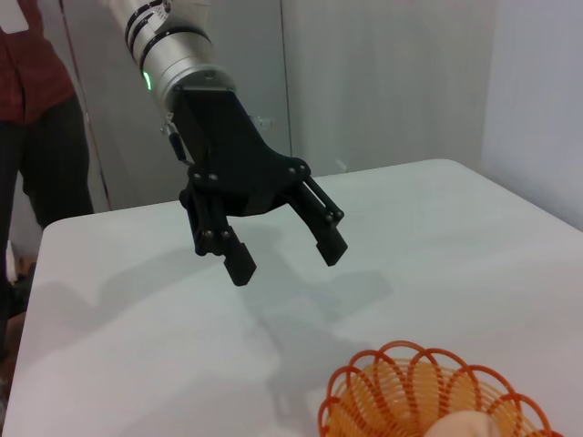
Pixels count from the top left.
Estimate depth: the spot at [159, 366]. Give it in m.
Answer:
0.473 metres
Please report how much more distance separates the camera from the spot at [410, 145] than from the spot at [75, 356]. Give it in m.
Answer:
0.721 metres
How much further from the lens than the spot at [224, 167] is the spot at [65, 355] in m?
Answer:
0.137 metres
